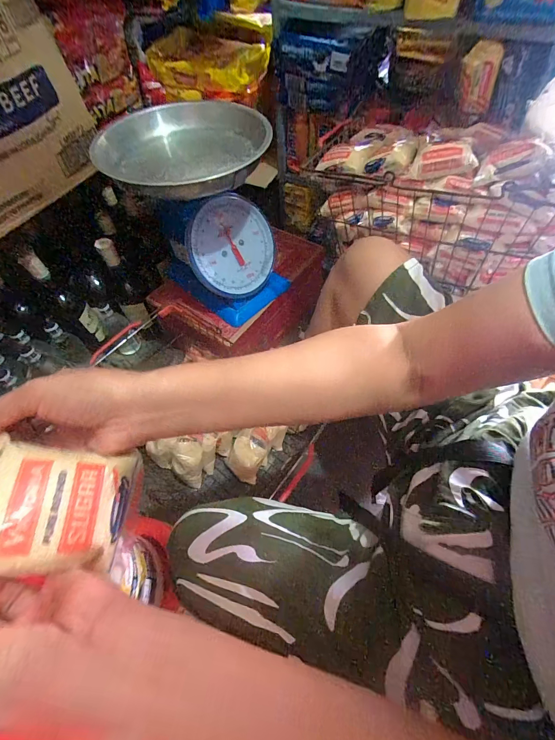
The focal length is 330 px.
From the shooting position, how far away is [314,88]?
699mm

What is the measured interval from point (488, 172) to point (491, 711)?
57.9 centimetres

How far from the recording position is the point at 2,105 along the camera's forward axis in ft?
1.601

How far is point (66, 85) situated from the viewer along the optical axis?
579 mm

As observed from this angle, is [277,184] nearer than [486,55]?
No

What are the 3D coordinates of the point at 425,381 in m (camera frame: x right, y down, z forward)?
(0.116, 0.009, 0.256)

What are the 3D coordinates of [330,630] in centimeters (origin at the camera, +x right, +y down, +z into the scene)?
(5.1, 25.4, 31.8)

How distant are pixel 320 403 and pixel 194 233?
1.863ft

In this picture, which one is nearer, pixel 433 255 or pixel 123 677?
pixel 123 677

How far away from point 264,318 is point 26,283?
20.99 inches

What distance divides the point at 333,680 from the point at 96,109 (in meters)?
0.960

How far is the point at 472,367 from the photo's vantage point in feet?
0.781

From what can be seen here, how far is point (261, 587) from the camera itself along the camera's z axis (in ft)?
1.148

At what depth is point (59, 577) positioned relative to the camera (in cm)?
19.0

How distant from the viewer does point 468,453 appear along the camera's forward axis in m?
0.321

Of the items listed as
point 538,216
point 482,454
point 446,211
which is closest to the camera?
point 482,454

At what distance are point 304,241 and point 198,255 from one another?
38.0 cm

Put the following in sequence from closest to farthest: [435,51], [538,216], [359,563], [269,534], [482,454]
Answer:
[482,454], [359,563], [269,534], [538,216], [435,51]

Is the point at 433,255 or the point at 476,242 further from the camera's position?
the point at 433,255

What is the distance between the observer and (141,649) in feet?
0.491

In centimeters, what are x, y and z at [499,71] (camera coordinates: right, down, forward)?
(37.3, -50.0, 55.0)

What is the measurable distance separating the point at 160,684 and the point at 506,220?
1.932 feet

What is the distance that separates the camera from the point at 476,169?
45.8cm
